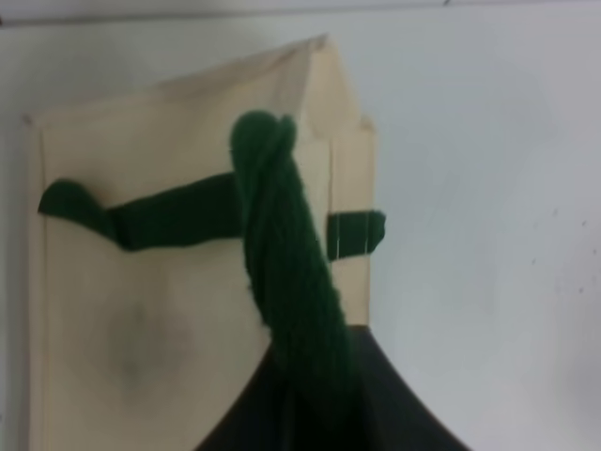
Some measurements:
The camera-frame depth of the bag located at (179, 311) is 39.9cm.
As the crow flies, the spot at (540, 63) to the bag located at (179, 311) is 44.1cm.
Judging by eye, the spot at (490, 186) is 54.7cm from the camera.
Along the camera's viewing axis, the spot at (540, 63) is 58.7cm out.
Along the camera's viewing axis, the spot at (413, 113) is 53.3cm out.
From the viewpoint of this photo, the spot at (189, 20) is 47.9cm away.
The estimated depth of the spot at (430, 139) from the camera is 53.4cm.
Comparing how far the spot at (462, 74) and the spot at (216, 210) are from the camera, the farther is the spot at (462, 74).
